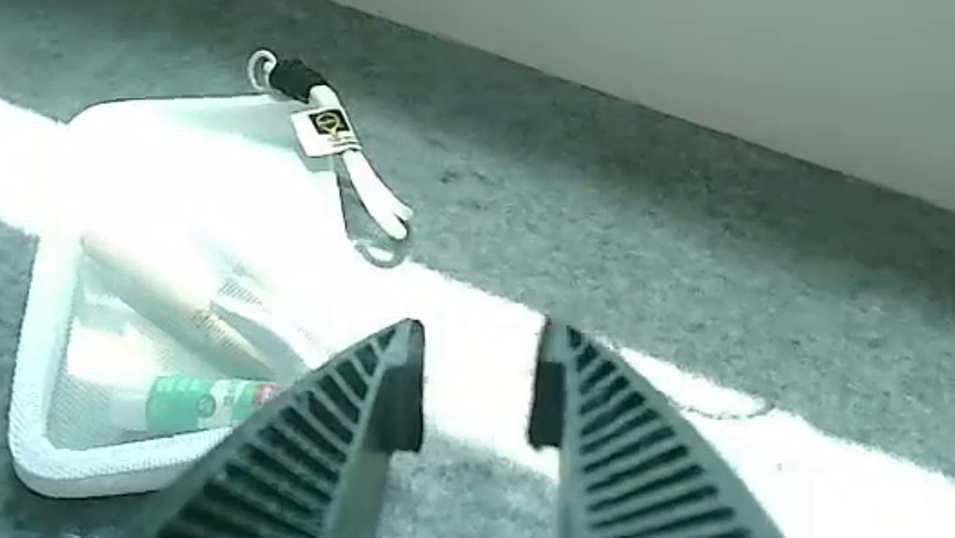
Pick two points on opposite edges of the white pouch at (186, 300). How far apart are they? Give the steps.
Physical size ≈ 11.0 cm
Opposite edges: (33, 276), (304, 319)
Size in the image = √((304 - 33)² + (319 - 276)²) = 274 px
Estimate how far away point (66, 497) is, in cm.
27.5
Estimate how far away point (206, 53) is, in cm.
49.0
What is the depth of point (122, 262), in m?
0.357
